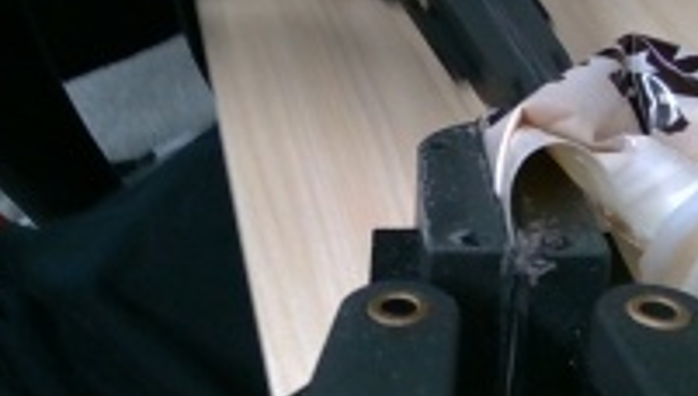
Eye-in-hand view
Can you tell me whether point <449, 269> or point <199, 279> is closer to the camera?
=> Measured from the camera, the closer of point <449, 269> and point <199, 279> is point <449, 269>.
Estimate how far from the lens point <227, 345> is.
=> Point <227, 345> sits 28.4 centimeters from the camera.
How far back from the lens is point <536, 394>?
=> Point <536, 394> appears at a camera distance of 7.8 centimeters.
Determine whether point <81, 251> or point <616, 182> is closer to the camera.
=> Out of point <81, 251> and point <616, 182>, closest to the camera is point <616, 182>.
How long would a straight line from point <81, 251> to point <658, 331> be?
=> The 3D distance between point <81, 251> and point <658, 331> comes to 29.2 centimeters.
